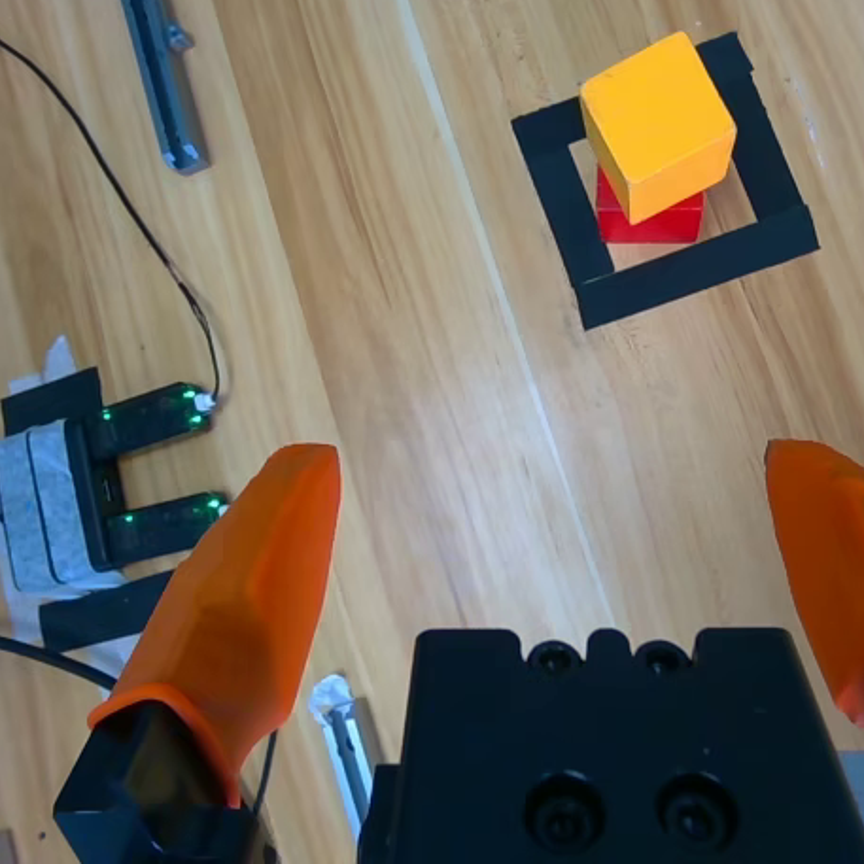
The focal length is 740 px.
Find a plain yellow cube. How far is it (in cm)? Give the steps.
Position in the image: (658, 118)
Edges: (622, 60), (694, 194)
Apparent size = √((694 − 622)² + (194 − 60)²) = 152 px
Actual size ≈ 5.1 cm
Distance = focal length × actual size / apparent size = 740 × 5.1 / 152 = 24.8 cm
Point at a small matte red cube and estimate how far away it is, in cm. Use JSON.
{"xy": [679, 225], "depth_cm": 29.7}
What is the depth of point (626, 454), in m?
0.311
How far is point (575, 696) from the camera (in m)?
0.075
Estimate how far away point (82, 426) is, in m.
0.337
